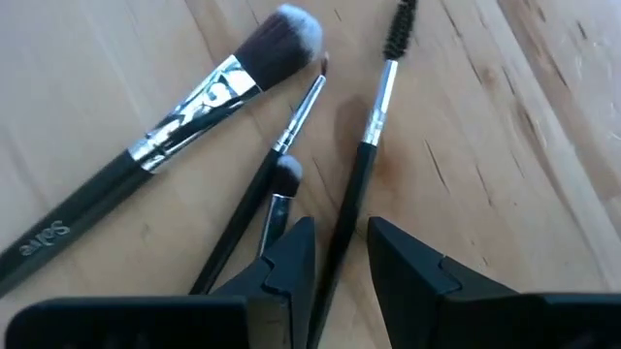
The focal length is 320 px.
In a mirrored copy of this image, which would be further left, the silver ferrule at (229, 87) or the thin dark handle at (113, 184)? the silver ferrule
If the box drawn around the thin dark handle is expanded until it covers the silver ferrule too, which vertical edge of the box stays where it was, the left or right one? left
